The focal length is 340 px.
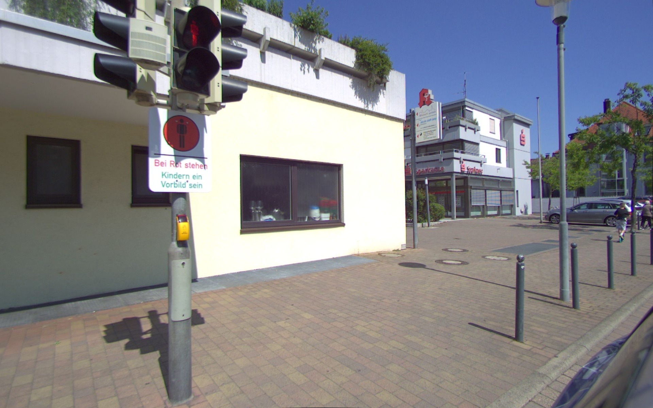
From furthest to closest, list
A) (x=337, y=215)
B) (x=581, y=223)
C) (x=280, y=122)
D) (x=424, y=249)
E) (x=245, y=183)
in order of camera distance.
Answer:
1. (x=581, y=223)
2. (x=424, y=249)
3. (x=337, y=215)
4. (x=280, y=122)
5. (x=245, y=183)

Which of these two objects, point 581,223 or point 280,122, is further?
point 581,223

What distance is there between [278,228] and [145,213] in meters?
2.66

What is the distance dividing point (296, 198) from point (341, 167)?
1693mm

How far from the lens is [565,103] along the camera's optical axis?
202 inches

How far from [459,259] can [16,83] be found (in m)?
8.66

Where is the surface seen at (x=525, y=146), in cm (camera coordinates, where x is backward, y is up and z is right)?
(-3367, 518, 2027)

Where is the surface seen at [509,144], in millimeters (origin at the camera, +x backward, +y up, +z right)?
(-32563, 5161, 18084)

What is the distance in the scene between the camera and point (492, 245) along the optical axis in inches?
439

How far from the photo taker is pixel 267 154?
7330 mm

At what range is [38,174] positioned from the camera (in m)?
4.90

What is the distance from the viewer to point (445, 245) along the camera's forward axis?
11.1m

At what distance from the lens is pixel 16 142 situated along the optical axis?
471cm

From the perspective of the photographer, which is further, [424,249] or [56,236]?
[424,249]

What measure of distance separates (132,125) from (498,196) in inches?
1192

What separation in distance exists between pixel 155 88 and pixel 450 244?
10994 millimetres

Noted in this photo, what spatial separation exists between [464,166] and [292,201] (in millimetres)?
21426

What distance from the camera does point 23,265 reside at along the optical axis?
473 centimetres

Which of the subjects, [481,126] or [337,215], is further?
[481,126]

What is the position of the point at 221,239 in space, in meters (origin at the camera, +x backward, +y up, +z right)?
(-6.60, -0.75, -1.97)

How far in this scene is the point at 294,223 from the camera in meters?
7.83

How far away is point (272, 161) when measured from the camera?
7.49 m

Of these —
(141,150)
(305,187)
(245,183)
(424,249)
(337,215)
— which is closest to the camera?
(141,150)
